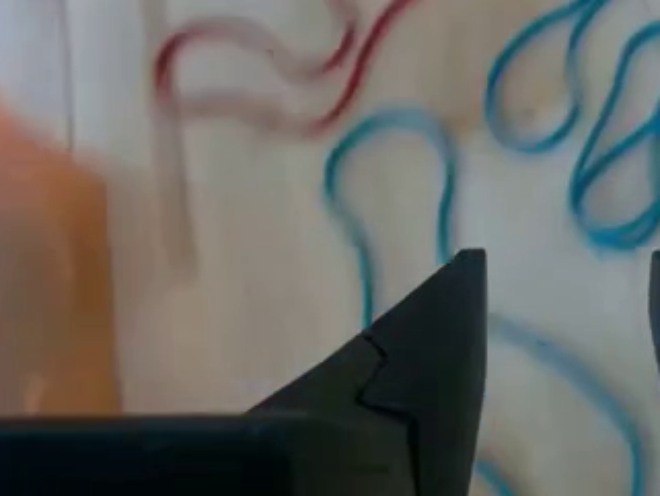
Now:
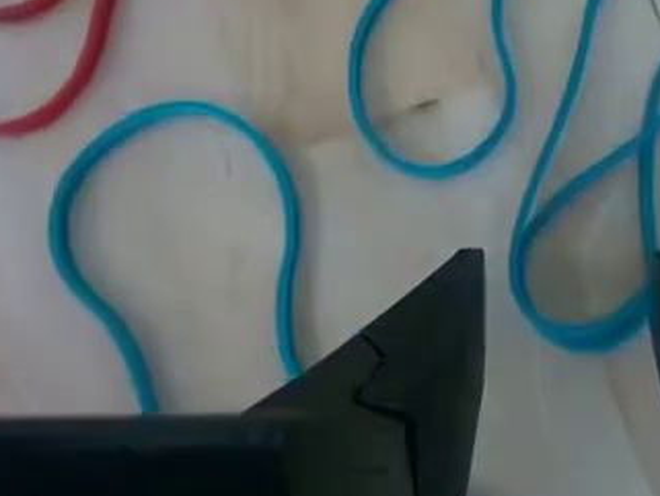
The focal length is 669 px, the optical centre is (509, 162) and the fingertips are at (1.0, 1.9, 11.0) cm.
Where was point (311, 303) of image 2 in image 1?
[456, 223]
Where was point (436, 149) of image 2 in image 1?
[530, 137]
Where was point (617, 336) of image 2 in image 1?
[637, 240]
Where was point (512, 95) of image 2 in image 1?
[578, 105]
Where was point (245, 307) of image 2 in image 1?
[421, 225]
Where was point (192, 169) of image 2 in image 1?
[398, 148]
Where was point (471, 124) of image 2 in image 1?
[549, 123]
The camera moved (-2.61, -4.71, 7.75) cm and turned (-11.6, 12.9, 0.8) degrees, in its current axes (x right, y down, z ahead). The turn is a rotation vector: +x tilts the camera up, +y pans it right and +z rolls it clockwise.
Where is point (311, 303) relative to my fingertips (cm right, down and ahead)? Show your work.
In image 1: (456, 223)
Lens distortion: small
Without the rotation = (456, 223) rotated by (11.6, -12.9, -0.8) degrees = (298, 88)
Shift in y = 88 - 303 = -215 px
Pixels from centre = 88 - 162 = -74 px
Depth = (focal length * move down - pixels from centre * move ahead) / shift = (669 * (-4.71) - (-74) * 7.75) / (-215) = (-3150.99 - (-573.5)) / (-215) = -2577.49 / (-215) = 12.0 cm
Right of the camera = (x - centre x) * depth / focal length = (311 - 509) * 12.0 / 669 = -3.6 cm
Down from the camera = (y - centre y) * depth / focal length = (303 - 162) * 12.0 / 669 = 2.5 cm
Offset = (right, down, depth) - fingertips = (-3.6, 2.5, 12.0) - (1.0, 1.9, 11.0) = (-4.6, 0.6, 1.0) cm
Would the fingertips close on that exact spot? maybe
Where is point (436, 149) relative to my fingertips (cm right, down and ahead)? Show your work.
In image 1: (530, 137)
Lens distortion: small
Without the rotation = (530, 137) rotated by (11.6, -12.9, -0.8) degrees = (374, -3)
Shift in y = -3 - 149 = -152 px
Pixels from centre = -3 - 162 = -165 px
Depth = (focal length * move down - pixels from centre * move ahead) / shift = (669 * (-4.71) - (-165) * 7.75) / (-152) = (-3150.99 - (-1278.75)) / (-152) = -1872.24 / (-152) = 12.3 cm
Right of the camera = (x - centre x) * depth / focal length = (436 - 509) * 12.3 / 669 = -1.3 cm
Down from the camera = (y - centre y) * depth / focal length = (149 - 162) * 12.3 / 669 = -0.2 cm
Offset = (right, down, depth) - fingertips = (-1.3, -0.2, 12.3) - (1.0, 1.9, 11.0) = (-2.3, -2.1, 1.3) cm
Would the fingertips close on that exact spot? no
